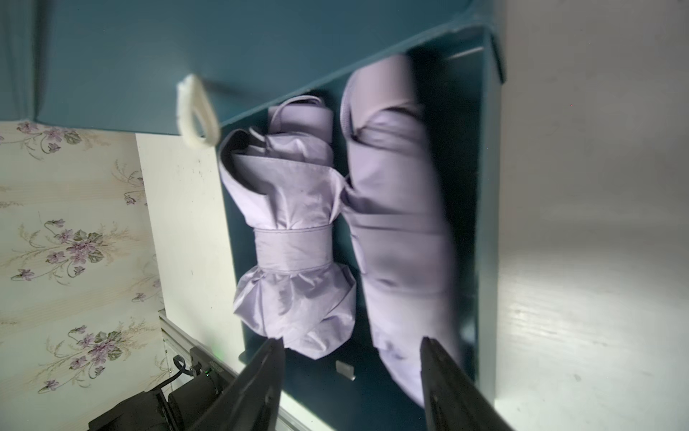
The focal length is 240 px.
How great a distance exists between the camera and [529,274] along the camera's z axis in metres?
0.126

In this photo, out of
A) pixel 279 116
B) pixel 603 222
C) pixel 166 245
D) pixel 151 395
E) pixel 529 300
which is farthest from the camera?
pixel 166 245

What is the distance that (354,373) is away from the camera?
0.575ft

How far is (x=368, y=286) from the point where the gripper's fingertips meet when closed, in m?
0.042

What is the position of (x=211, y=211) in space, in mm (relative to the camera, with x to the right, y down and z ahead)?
(-195, -4, 348)

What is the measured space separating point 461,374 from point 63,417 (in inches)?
31.24

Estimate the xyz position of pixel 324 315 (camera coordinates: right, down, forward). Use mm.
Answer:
(-14, 64, 163)

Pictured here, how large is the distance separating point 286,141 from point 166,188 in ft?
1.390

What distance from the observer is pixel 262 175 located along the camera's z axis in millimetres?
143

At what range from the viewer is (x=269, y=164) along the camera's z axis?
0.467 feet

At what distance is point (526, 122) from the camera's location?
117 mm

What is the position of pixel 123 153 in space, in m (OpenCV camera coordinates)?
(-0.504, -0.129, 0.546)

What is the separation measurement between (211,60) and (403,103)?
0.264 feet

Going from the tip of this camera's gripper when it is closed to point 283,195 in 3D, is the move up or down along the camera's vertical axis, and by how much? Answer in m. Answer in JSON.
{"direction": "up", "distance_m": 0.061}

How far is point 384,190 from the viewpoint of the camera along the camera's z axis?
4.78 inches

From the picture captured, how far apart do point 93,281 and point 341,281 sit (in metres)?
0.638

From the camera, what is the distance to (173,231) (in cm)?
45.7

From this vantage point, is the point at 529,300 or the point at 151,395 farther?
the point at 151,395

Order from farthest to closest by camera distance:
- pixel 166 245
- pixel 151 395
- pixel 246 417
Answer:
1. pixel 166 245
2. pixel 151 395
3. pixel 246 417

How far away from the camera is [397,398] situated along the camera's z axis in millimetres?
156

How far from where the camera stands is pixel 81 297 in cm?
49.9

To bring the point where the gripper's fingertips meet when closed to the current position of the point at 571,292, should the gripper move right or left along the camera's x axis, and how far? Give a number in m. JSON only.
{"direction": "right", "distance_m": 0.109}

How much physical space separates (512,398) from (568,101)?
15.0 cm

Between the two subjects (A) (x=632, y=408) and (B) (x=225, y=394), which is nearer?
(B) (x=225, y=394)

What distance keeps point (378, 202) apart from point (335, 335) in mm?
98

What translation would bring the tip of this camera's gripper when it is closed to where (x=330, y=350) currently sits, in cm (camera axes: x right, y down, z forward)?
(-1.1, 3.6, 7.1)

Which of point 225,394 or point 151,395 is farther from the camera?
point 151,395
